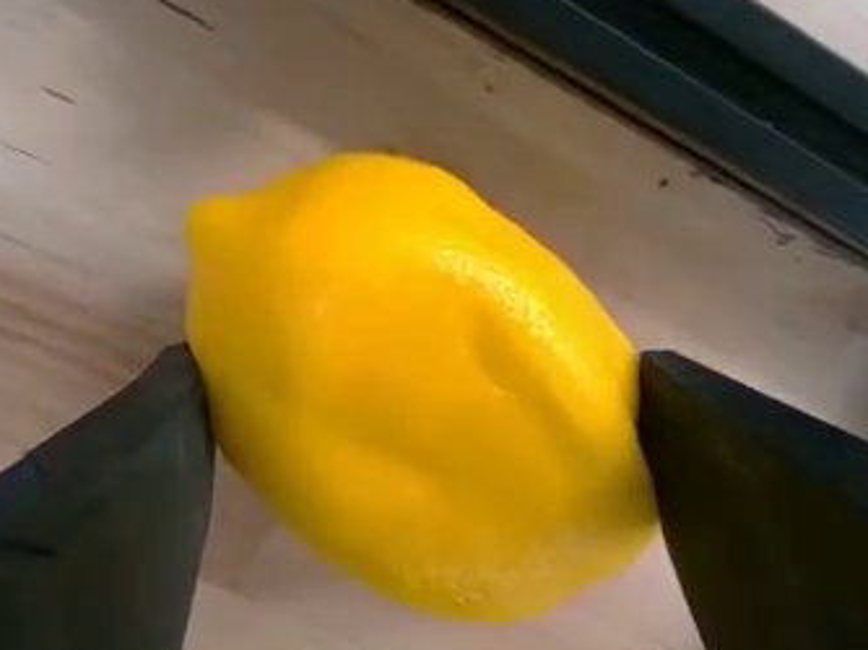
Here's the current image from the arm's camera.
If a divider is placed between the yellow lemon at (411, 378) and the black frame rail at (739, 84), on which side of it in the image does the yellow lemon at (411, 378) end up, left or right? left
If this photo were turned upside down, would the black frame rail at (739, 84) show up to the left or right of the yellow lemon at (411, 378)? left
